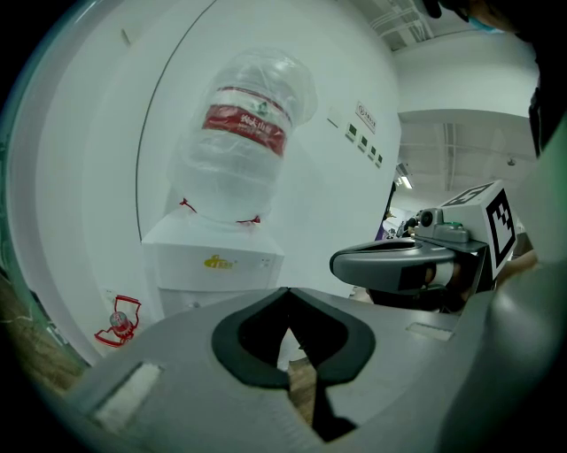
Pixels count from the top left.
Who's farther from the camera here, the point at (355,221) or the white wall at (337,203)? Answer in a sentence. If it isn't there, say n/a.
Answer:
That's the point at (355,221).
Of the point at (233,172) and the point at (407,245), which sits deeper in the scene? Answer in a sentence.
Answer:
The point at (233,172) is deeper.
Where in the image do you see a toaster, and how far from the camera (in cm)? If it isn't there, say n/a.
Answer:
n/a
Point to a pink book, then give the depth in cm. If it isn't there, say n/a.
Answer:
n/a
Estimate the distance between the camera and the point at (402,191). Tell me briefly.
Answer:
Approximately 394.9 cm.
